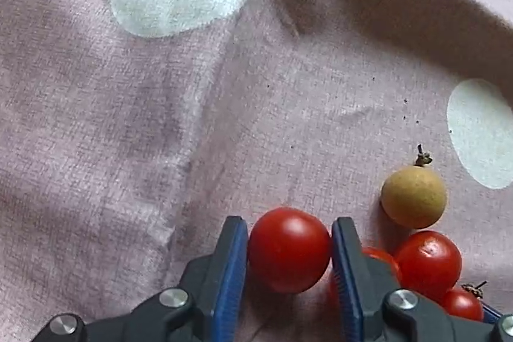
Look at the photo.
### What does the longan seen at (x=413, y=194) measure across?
Around 3 cm across.

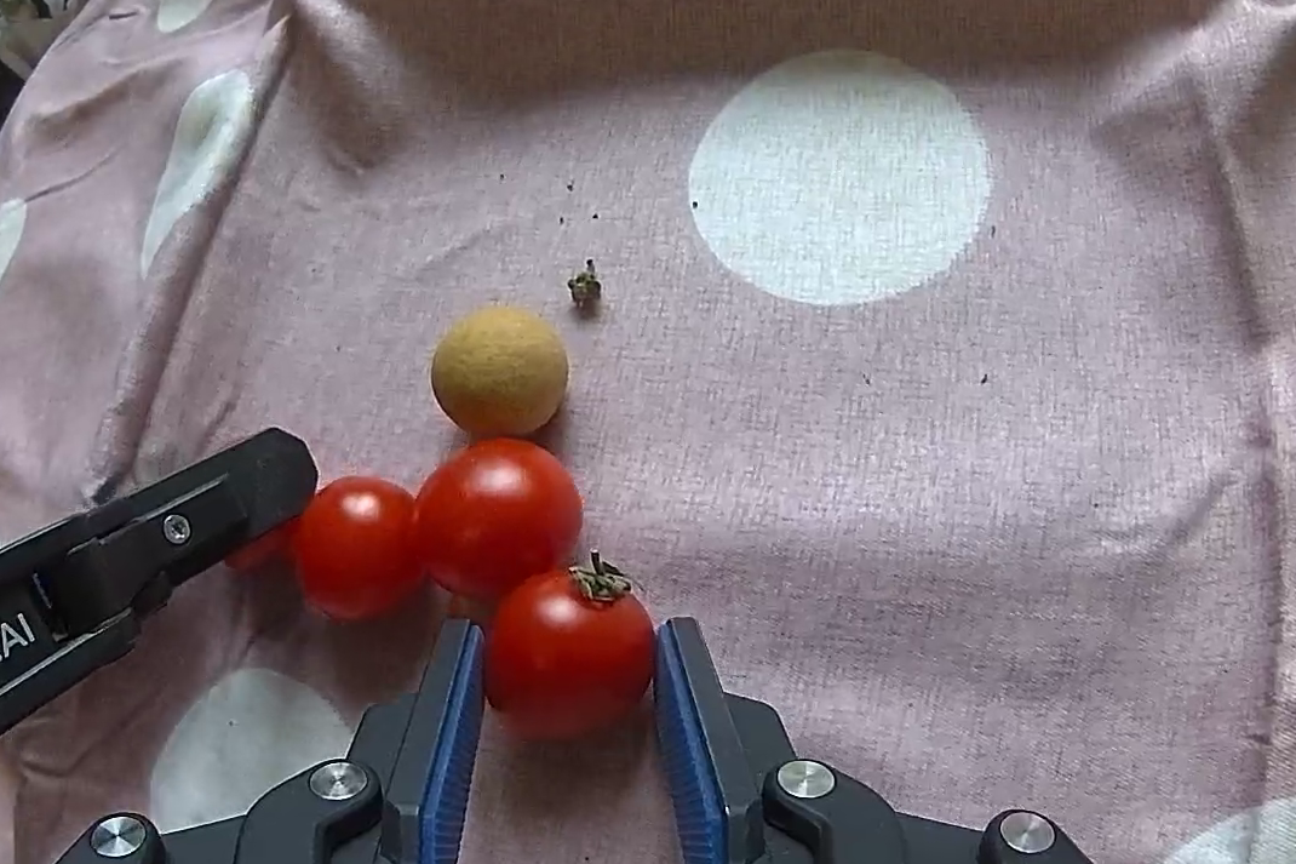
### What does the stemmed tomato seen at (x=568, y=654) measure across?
Around 3 cm across.

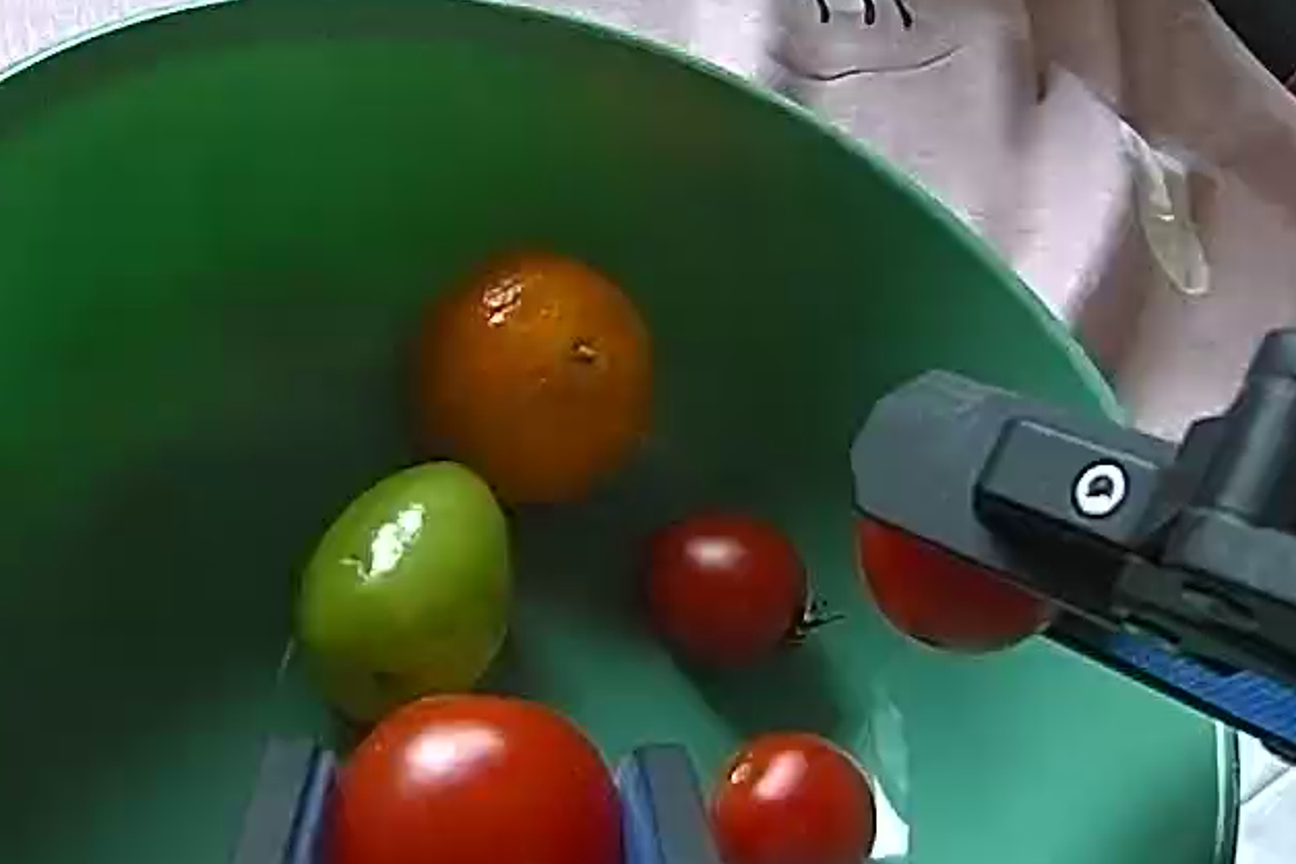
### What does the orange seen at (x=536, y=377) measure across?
Around 4 cm across.

